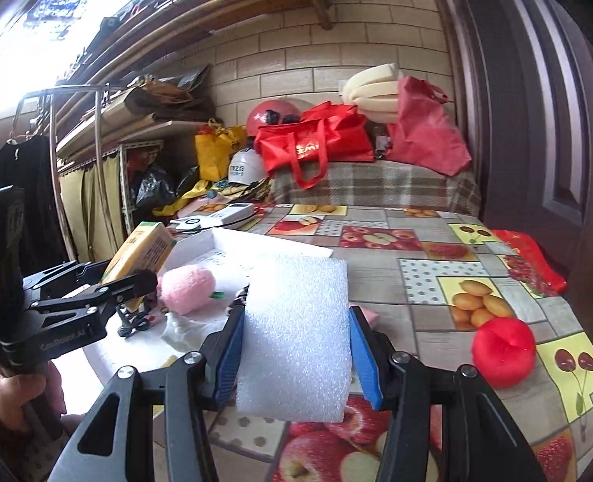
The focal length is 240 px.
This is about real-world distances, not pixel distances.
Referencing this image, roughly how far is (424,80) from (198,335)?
1013 mm

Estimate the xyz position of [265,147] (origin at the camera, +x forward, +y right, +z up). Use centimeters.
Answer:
(81.8, -11.0, 33.5)

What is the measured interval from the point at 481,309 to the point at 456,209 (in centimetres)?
52.8

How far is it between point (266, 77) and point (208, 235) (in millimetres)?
1005

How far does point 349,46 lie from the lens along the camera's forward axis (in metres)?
0.854

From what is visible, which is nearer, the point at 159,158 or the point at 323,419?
the point at 323,419

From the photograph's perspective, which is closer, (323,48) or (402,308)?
(402,308)

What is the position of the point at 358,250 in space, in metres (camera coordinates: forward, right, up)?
(0.417, 0.110, -0.016)

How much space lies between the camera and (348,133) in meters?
0.724

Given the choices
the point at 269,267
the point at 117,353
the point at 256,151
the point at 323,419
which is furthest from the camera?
the point at 256,151

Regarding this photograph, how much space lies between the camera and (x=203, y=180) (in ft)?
3.474

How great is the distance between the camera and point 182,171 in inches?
42.29

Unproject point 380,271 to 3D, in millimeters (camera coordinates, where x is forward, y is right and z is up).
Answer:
(347, 127, -46)

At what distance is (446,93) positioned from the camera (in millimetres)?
801

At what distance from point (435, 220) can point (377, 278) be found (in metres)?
0.331

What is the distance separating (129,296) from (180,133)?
1196mm

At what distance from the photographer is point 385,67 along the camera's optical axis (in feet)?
2.071

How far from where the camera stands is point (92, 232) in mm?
1133

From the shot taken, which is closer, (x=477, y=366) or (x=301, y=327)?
(x=301, y=327)

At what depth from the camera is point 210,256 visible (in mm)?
415

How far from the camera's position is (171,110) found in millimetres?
818

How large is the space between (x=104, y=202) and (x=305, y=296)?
1051 mm

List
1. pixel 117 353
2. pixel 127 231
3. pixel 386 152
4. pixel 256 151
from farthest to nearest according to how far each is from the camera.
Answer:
pixel 127 231 → pixel 256 151 → pixel 386 152 → pixel 117 353
